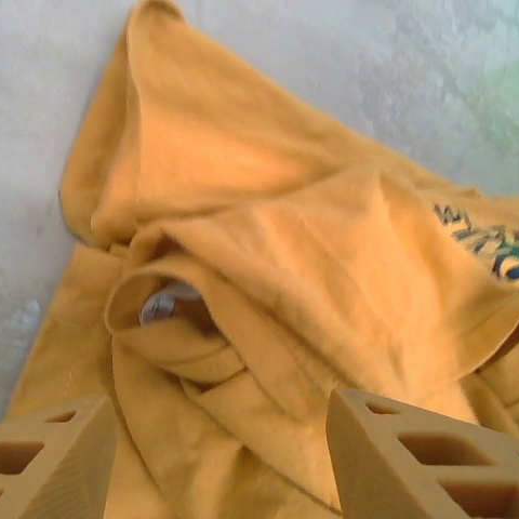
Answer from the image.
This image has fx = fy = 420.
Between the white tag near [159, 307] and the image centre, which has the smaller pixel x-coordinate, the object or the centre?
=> the object
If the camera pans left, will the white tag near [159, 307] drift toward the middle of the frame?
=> yes
